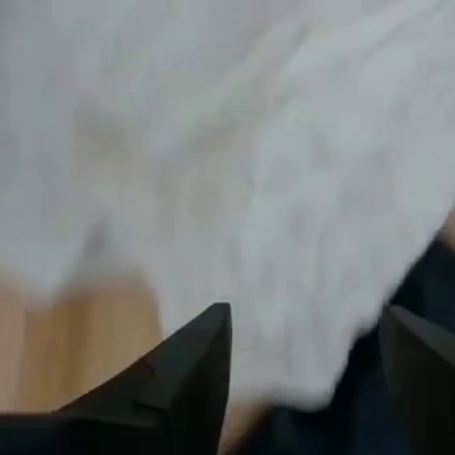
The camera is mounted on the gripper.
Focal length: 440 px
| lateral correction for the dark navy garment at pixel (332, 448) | Right. |
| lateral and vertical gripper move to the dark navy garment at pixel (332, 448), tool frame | Right: 0.019 meters, then down: 0.125 meters. |
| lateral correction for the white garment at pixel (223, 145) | Left. |
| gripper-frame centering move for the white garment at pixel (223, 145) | Left: 0.033 meters, then up: 0.033 meters. |
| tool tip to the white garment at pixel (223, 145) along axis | 0.095 meters. |
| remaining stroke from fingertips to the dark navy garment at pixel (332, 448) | 0.089 meters. |
